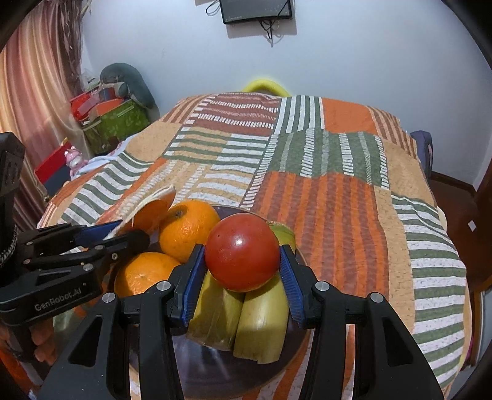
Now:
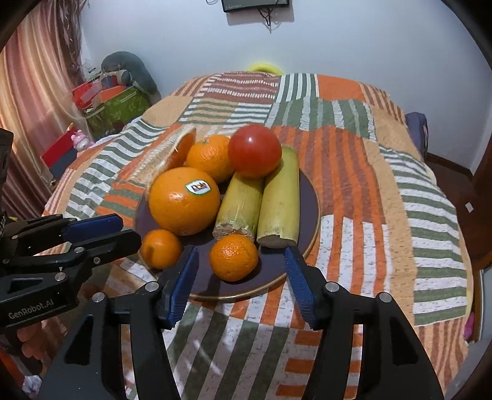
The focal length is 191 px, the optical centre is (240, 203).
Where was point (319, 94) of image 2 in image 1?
[325, 125]
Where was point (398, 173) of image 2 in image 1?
[411, 237]
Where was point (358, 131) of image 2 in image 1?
[369, 177]
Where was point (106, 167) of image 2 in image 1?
[85, 210]
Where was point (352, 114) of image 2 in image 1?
[363, 153]
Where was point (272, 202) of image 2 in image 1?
[253, 315]
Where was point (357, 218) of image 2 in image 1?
hidden
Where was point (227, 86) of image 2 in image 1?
[220, 111]
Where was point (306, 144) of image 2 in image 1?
[307, 199]
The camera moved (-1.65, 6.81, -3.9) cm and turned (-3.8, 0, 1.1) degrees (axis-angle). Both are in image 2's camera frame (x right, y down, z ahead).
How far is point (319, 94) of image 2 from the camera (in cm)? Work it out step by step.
In image 1: (325, 125)
Lens distortion: too large to triangulate
Depth: about 34.7 cm
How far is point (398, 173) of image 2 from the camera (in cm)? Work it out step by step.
In image 1: (411, 237)
Lens distortion: too large to triangulate
Depth: about 20.1 cm
